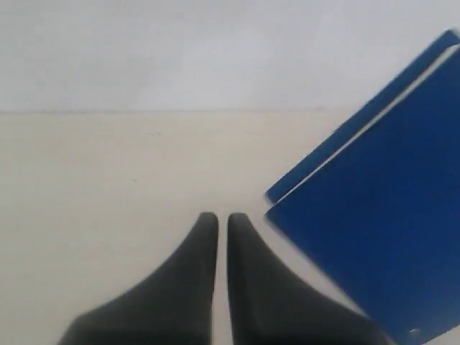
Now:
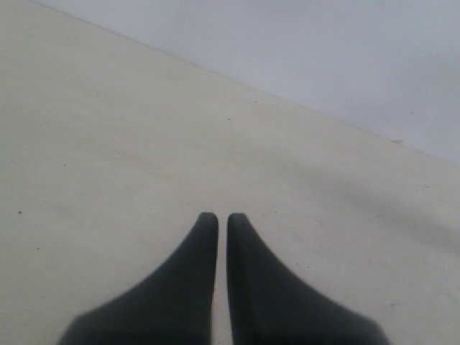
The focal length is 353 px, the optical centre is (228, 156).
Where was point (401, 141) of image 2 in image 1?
[321, 114]
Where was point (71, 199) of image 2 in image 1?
out of view
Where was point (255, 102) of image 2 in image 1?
[158, 137]
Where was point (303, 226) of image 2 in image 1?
hidden
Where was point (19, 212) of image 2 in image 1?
out of view
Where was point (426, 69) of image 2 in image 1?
[322, 44]
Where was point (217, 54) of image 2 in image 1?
[94, 101]
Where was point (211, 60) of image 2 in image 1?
[90, 108]
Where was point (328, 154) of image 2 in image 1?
[251, 173]
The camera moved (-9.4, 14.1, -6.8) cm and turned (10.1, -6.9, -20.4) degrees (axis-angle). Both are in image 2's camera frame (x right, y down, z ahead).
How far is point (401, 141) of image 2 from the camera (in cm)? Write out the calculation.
Match in image 1: (321, 114)
Lens distortion: small
Without the rotation = (321, 114) rotated by (-10.1, 6.9, 20.4) degrees = (366, 219)
Shift in y = 219 - 141 = 78 px
Pixels from centre = 219 - 156 = 63 px
Depth = (focal length × move down - pixels from centre × move ahead) / shift = (353 × 14.1 - 63 × (-6.8)) / 78 = (4977.3 - (-428.4)) / 78 = 5405.7 / 78 = 69.3 cm
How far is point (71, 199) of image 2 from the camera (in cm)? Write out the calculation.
Match in image 1: out of view, so can't triangulate
Depth by eye ≈ 33.7 cm
